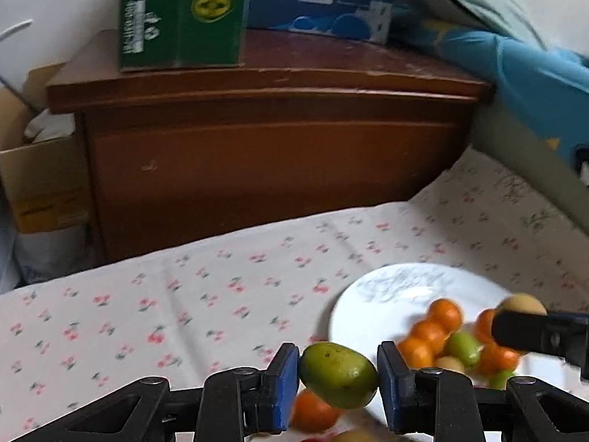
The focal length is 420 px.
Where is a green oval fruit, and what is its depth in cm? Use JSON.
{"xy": [339, 374], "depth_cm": 13.8}
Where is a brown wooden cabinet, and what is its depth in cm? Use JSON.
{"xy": [262, 143], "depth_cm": 42.8}
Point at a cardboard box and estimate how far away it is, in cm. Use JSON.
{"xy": [38, 177], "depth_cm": 44.7}
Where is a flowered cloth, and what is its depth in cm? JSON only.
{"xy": [114, 313], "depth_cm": 32.1}
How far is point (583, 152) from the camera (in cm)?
37.9
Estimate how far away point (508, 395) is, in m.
0.09
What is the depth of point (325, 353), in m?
0.14
